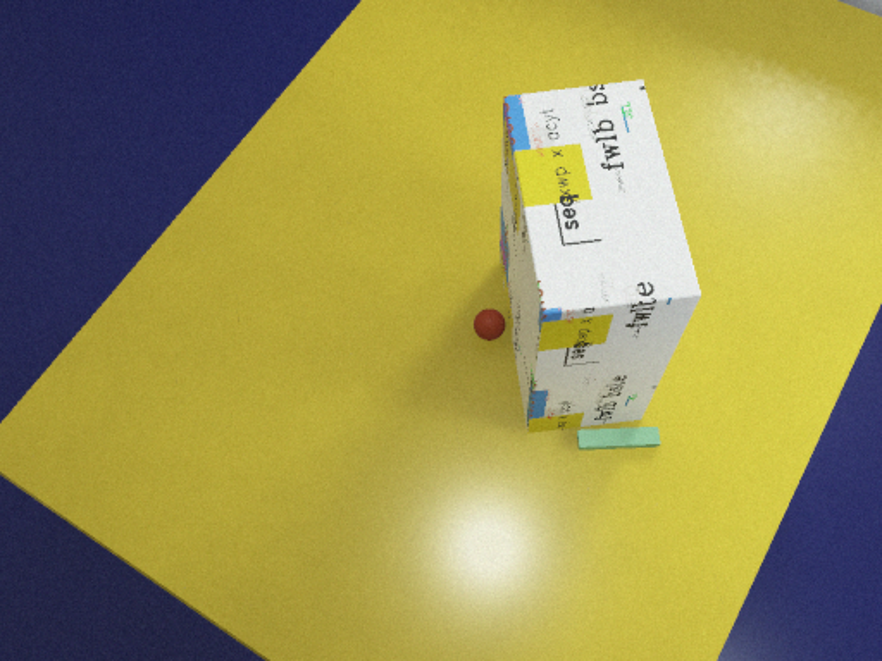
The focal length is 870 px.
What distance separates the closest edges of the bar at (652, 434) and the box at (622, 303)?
0.4 cm
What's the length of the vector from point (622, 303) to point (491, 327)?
21.4 cm
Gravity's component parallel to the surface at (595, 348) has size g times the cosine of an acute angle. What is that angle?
0 degrees
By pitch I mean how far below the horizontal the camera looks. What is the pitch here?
65 degrees
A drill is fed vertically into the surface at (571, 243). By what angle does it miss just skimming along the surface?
90 degrees
